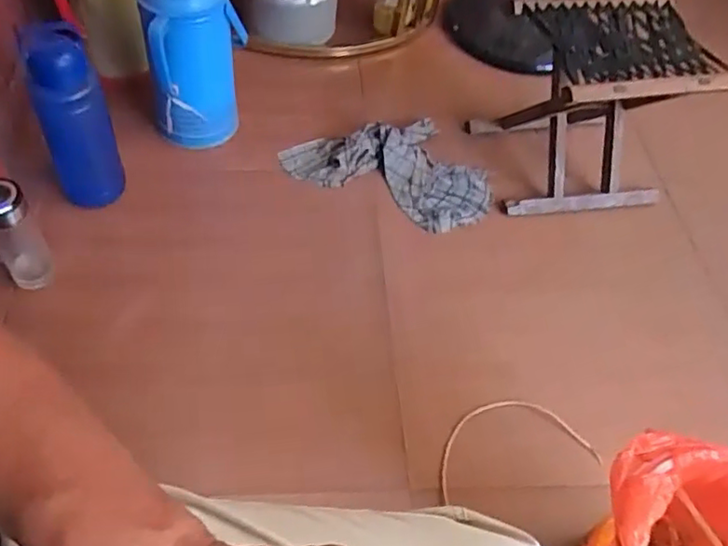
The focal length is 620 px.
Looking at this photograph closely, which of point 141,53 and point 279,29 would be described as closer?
point 141,53

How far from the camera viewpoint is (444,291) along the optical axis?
3.357ft

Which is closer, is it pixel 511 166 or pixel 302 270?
pixel 302 270

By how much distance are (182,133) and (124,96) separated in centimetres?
14.4

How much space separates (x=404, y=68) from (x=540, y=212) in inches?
19.65

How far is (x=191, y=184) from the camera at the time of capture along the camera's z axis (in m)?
1.132

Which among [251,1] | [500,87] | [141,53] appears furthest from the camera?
[500,87]

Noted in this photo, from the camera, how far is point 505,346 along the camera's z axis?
98.5 centimetres

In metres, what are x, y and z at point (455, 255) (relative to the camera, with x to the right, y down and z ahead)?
(0.160, -0.031, 1.090)

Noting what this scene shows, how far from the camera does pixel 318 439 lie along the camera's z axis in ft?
2.857

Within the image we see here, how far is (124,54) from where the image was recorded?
3.771 feet

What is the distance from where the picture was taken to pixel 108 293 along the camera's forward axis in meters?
0.969

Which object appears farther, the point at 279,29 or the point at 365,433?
the point at 279,29

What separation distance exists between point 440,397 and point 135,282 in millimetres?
517

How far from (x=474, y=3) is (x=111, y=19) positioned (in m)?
0.871

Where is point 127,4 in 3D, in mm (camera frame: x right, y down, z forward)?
(-411, -467, 1034)

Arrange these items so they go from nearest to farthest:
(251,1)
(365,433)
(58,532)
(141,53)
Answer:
(58,532) → (365,433) → (141,53) → (251,1)

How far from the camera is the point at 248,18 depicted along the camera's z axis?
4.315 ft

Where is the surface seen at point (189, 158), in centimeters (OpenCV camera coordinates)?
(-33.2, -21.7, 115.0)

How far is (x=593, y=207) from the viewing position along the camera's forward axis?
1.179 meters

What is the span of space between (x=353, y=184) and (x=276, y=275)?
24.2 cm

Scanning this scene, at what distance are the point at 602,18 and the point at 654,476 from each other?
0.777 metres

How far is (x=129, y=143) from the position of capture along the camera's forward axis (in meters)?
1.141
